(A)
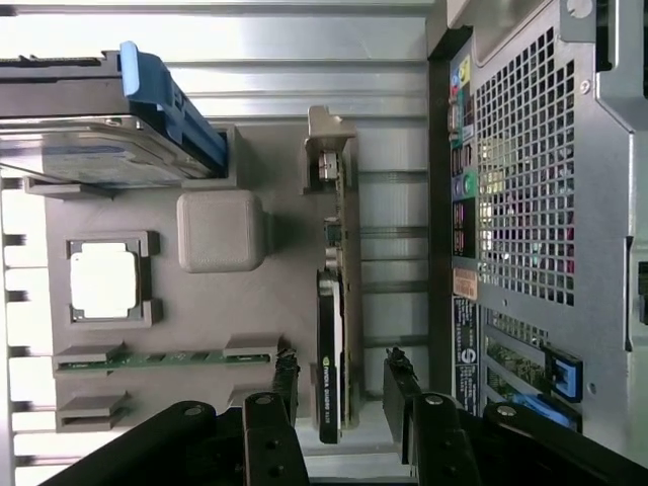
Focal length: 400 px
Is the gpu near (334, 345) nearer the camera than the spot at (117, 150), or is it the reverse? spot at (117, 150)
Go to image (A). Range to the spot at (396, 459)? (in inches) 11.5
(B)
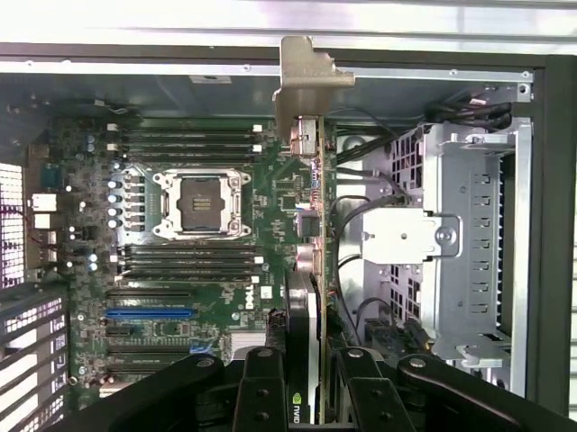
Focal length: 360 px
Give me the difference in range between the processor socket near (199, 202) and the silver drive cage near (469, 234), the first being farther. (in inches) 2.7
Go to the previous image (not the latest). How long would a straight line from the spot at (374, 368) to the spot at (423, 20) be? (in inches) 10.0
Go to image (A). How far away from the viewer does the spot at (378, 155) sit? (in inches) 11.3
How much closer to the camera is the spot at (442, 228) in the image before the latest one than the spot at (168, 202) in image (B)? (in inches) 4.0
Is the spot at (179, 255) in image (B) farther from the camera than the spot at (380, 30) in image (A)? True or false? true
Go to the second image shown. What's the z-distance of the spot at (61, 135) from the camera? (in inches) 14.6
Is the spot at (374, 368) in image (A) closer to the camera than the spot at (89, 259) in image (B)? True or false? true
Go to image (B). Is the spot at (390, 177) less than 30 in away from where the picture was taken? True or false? true
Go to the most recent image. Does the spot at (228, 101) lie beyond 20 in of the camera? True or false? false
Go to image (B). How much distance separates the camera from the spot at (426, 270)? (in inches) 12.2
